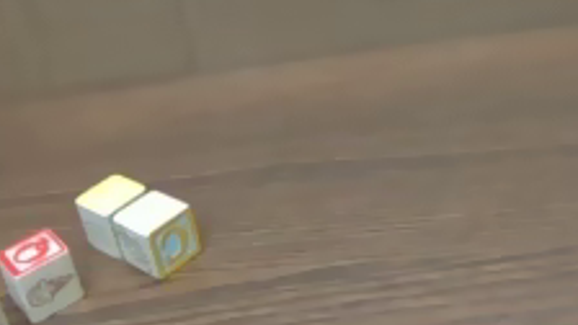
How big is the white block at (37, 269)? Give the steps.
Actual size ≈ 3.9 cm
Edges: (22, 240), (57, 309)
Size in pixels = √((57 - 22)² + (309 - 240)²) = 77 px
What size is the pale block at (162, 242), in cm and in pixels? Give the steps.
Actual size ≈ 4.0 cm
Edges: (137, 199), (177, 266)
Size in pixels = √((177 - 137)² + (266 - 199)²) = 78 px
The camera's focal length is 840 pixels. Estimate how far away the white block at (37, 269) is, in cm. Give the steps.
Depth = focal length · actual size / size in pixels = 840 · 3.9 / 77 = 42.5 cm
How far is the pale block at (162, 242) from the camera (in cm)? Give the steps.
Depth = focal length · actual size / size in pixels = 840 · 4.0 / 78 = 43.1 cm
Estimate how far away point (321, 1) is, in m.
0.621
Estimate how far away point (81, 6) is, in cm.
65.5
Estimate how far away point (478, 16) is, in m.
0.606
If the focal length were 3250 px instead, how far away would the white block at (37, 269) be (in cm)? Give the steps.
Depth = focal length · actual size / size in pixels = 3250 · 3.9 / 77 = 164.6 cm
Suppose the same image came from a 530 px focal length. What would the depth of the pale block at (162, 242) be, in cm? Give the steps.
Depth = focal length · actual size / size in pixels = 530 · 4.0 / 78 = 27.2 cm
